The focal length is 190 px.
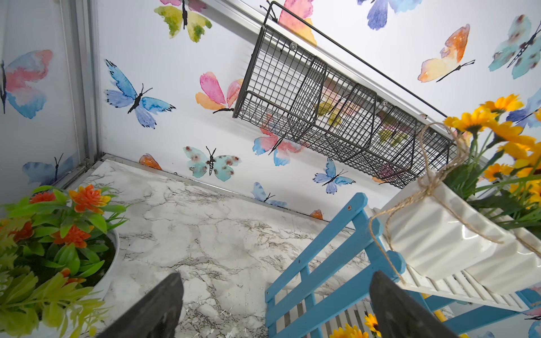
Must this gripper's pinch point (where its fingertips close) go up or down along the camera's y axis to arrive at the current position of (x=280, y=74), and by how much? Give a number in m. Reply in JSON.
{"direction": "up", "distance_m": 0.242}

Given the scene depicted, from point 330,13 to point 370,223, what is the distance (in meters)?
0.36

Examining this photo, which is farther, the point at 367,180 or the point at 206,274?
the point at 367,180

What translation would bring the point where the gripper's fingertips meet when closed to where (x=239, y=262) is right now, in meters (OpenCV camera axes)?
(-0.073, 0.136, 0.324)

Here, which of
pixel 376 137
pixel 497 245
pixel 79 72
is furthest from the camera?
pixel 376 137

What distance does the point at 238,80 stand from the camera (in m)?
0.42

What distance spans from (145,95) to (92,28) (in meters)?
0.12

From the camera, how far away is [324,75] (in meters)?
0.32

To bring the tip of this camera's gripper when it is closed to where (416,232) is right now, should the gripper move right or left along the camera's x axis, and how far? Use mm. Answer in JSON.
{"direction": "right", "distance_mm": 147}

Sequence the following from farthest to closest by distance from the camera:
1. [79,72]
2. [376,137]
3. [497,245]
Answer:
[376,137], [79,72], [497,245]

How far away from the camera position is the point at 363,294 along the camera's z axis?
19.5 cm

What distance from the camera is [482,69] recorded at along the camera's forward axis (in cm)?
44.0

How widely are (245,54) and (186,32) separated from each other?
11.5 cm

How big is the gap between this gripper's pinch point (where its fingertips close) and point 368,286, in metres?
0.15

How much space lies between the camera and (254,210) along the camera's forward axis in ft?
1.82

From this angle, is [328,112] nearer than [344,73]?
No

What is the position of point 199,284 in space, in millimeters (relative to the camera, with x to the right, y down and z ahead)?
(-137, 196, 352)

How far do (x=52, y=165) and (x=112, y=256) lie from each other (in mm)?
293

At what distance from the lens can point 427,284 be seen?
198 mm

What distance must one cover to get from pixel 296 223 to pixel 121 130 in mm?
524

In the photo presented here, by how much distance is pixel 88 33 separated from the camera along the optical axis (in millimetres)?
341

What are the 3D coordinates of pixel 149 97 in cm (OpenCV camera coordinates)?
(-27.5, -15.7, 42.3)

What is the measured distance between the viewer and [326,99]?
443mm

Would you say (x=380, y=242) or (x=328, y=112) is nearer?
(x=380, y=242)

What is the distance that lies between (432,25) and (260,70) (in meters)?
0.36

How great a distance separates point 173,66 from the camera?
395 mm

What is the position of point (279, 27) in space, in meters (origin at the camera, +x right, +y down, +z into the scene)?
(0.012, -0.243, 0.342)
